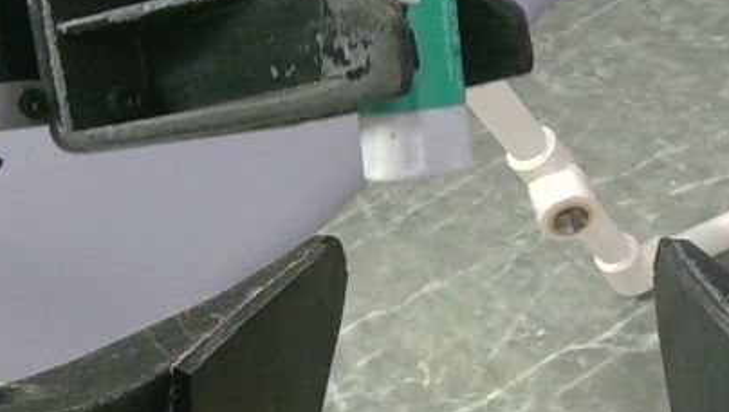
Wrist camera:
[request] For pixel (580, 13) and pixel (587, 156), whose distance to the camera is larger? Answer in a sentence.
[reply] I'd go with pixel (580, 13).
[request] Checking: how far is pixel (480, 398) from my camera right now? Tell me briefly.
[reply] 0.610 metres, roughly.
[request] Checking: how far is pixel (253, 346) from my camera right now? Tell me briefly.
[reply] 0.109 metres from the camera.
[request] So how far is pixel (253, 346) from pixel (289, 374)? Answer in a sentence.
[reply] The distance is about 0.017 metres.
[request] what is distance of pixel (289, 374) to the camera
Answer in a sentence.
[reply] It's about 0.124 metres away.
